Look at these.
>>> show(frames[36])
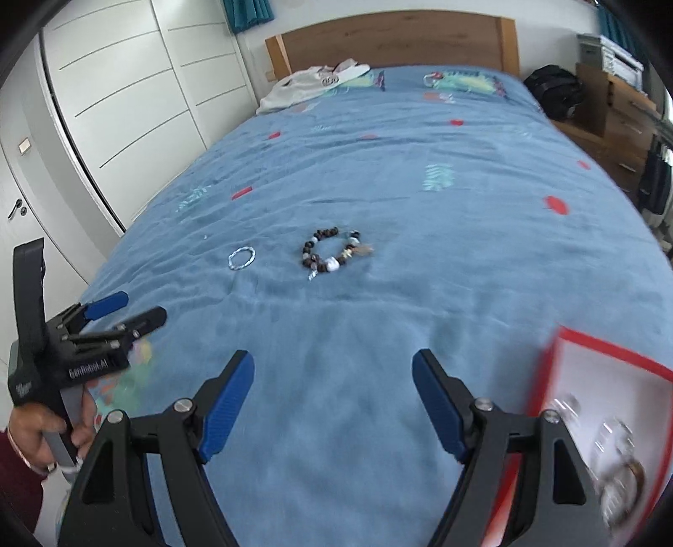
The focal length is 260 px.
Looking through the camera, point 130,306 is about 13.1 inches away.
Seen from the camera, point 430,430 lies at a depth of 6.0 inches.
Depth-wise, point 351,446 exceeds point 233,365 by 2.4 inches.
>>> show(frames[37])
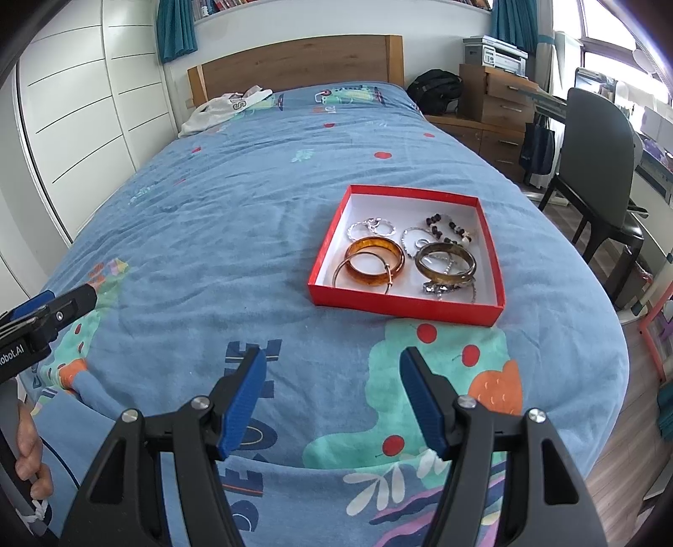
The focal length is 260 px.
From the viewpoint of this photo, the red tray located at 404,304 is 9.7 inches away.
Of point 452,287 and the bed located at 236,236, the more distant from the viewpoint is the bed located at 236,236.
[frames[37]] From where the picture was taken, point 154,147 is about 53.4 inches away.
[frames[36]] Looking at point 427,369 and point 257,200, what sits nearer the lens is point 427,369.
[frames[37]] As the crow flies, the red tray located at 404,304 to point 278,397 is 5.9 inches.
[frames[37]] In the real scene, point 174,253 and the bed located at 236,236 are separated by 4.7 inches, point to point.
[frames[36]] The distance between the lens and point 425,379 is 3.8 inches.
